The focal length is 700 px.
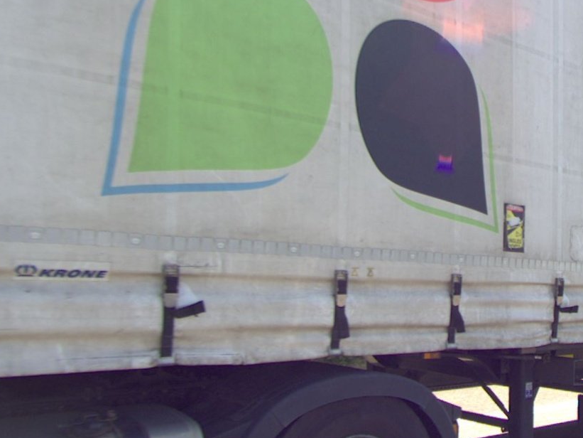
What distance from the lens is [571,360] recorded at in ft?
13.9

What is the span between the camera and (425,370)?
6081 mm

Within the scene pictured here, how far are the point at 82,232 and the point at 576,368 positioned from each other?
11.2ft

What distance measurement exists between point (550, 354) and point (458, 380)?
2.35 m

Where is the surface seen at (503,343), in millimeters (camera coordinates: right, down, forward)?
(1142, 645, 3635)

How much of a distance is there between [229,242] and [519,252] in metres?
1.58

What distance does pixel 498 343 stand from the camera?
3613 millimetres

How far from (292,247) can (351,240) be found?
0.93 feet

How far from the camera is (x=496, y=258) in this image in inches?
136

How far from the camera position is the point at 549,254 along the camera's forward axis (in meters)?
3.73

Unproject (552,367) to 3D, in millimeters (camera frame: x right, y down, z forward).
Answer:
(1767, 964, 4501)

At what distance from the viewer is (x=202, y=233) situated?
8.81ft

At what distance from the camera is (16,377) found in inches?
104

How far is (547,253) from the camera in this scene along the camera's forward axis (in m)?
3.75

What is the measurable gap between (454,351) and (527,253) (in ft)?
2.08

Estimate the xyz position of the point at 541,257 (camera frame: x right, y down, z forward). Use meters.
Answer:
(1.35, 0.19, 3.63)

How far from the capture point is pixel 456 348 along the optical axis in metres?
3.58
